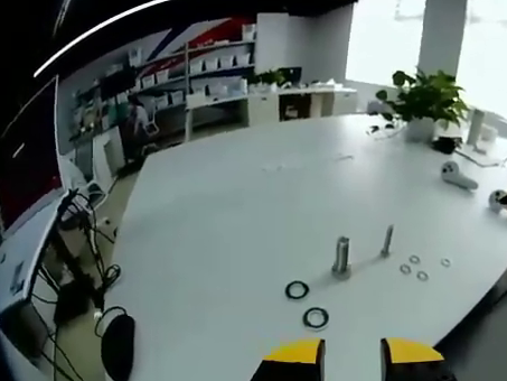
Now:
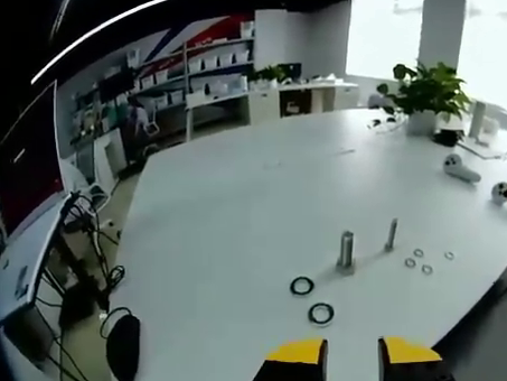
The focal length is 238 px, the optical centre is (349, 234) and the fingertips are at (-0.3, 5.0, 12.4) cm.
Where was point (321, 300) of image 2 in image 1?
[316, 305]
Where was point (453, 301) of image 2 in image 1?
[448, 307]
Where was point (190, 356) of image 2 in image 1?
[185, 357]
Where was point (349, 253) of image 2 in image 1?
[345, 259]
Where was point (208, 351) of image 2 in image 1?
[203, 352]
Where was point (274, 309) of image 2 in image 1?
[269, 313]
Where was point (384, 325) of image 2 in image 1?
[380, 329]
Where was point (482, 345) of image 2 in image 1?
[478, 350]
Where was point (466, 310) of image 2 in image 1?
[462, 316]
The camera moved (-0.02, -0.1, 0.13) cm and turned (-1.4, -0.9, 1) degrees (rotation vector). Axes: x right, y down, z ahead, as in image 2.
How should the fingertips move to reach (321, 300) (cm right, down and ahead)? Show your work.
Match in image 1: (316, 305)
Lens distortion: small
With the camera's turn undone = (316, 305) rotated by (1.4, 0.9, -1) degrees = (321, 299)
Parallax in y = 299 - 300 = -1 px, too small to triangulate
Depth ≈ 32.4 cm
Right of the camera ≈ -3.9 cm
Down from the camera ≈ 9.3 cm
Offset = (right, down, depth) - fingertips = (-3.9, 9.3, 32.4) - (-0.3, 5.0, 12.4) = (-3.6, 4.3, 20.0) cm
Between the fingers? no
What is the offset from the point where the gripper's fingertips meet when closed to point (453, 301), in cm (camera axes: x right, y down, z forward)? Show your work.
Match in image 1: (448, 307)
Lens distortion: too large to triangulate
Depth ≈ 32.8 cm
Right of the camera ≈ 16.0 cm
Down from the camera ≈ 10.3 cm
Offset = (right, down, depth) - fingertips = (16.0, 10.3, 32.8) - (-0.3, 5.0, 12.4) = (16.3, 5.3, 20.4) cm
Between the fingers? no
